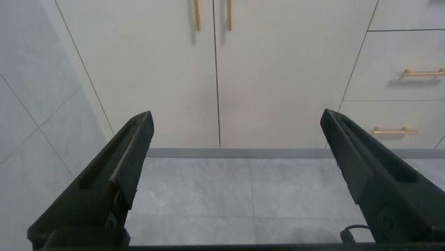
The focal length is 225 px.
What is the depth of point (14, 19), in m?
0.488
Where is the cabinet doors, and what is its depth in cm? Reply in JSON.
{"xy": [279, 70], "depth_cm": 67.8}
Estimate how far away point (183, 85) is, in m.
0.719
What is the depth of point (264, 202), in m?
0.852
